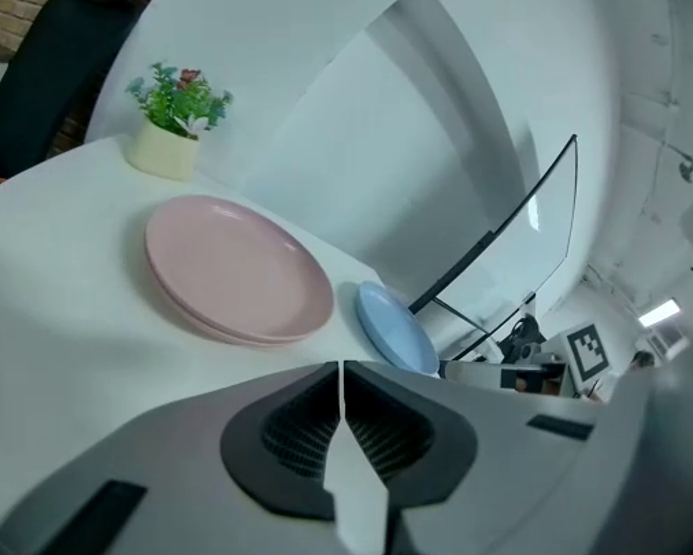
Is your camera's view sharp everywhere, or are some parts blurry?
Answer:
Some parts are blurry, especially the gripper close to the camera and the far right side.
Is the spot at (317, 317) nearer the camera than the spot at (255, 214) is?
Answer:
Yes.
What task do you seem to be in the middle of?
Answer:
I seem to be reaching toward dishes on a table, perhaps to pick up or move one.
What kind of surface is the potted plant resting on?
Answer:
A white tabletop
